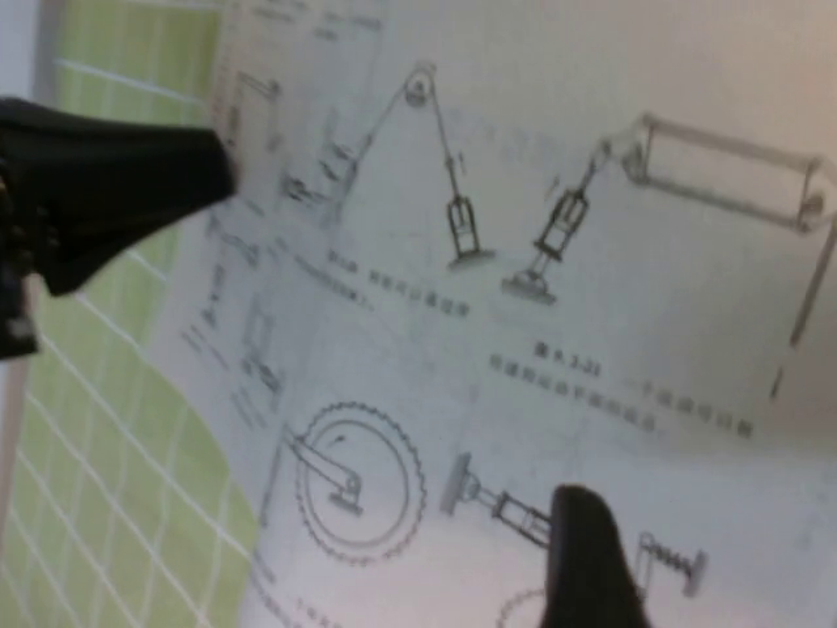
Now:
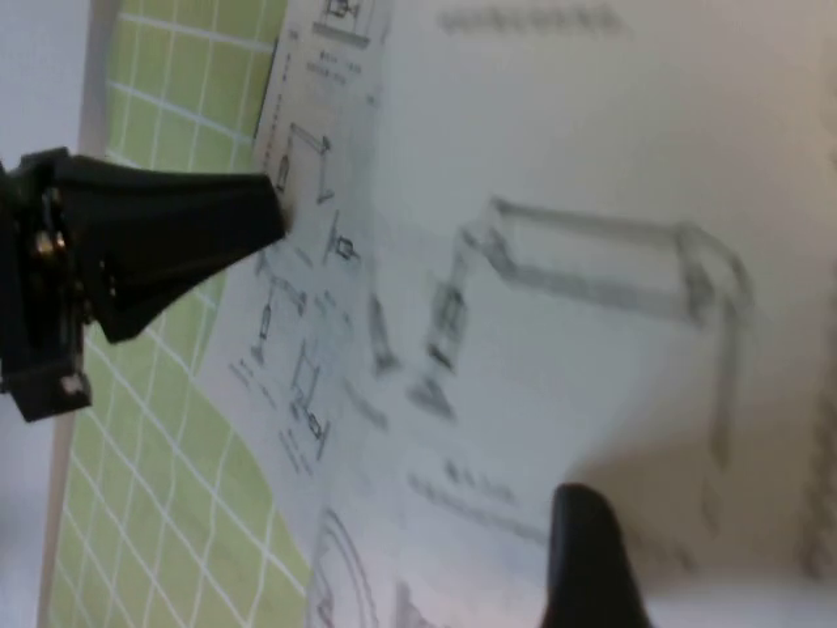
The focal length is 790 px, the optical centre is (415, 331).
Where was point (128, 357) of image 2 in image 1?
[77, 343]
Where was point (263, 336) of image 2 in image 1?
[214, 298]
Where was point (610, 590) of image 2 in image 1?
on the gripper
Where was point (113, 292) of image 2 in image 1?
[55, 242]
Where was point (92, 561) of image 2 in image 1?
[40, 562]
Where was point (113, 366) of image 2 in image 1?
[60, 353]
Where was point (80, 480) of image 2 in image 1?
[28, 478]
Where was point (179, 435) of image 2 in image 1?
[129, 418]
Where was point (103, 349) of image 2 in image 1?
[52, 338]
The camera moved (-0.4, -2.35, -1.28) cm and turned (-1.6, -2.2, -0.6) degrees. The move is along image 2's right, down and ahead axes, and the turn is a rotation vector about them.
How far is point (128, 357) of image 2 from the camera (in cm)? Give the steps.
In image 1: (77, 343)
Lens distortion: small
Without the rotation = (77, 343) rotated by (1.6, 2.2, 0.6) degrees = (112, 318)
Parallax in y = 318 - 357 = -39 px
Pixels from centre = 318 - 331 = -13 px
Depth = (focal length * move down - pixels from centre * move ahead) / parallax = (790 * (-2.35) - (-13) * (-1.28)) / (-39) = (-1856.5 - 16.64) / (-39) = -1873.14 / (-39) = 48.0 cm
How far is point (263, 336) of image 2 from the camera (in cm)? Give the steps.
In image 1: (214, 298)
Lens distortion: small
Without the rotation = (214, 298) rotated by (1.6, 2.2, 0.6) degrees = (246, 274)
Parallax in y = 274 - 336 = -62 px
Pixels from centre = 274 - 331 = -57 px
Depth = (focal length * move down - pixels from centre * move ahead) / parallax = (790 * (-2.35) - (-57) * (-1.28)) / (-62) = (-1856.5 - 72.96) / (-62) = -1929.46 / (-62) = 31.1 cm
